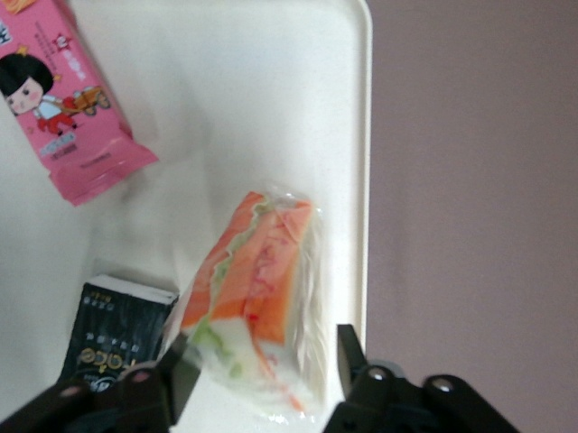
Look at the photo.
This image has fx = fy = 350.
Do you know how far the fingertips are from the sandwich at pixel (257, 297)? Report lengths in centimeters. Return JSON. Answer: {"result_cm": 3.2}
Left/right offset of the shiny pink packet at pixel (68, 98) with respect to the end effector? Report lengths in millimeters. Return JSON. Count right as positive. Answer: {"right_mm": -111}
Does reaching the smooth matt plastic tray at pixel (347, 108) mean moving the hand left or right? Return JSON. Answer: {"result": "right"}
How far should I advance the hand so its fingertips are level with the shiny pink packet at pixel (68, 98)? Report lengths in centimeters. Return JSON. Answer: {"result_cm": 4.3}
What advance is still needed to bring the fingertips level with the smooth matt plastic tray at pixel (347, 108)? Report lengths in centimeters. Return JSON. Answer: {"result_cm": 8.9}
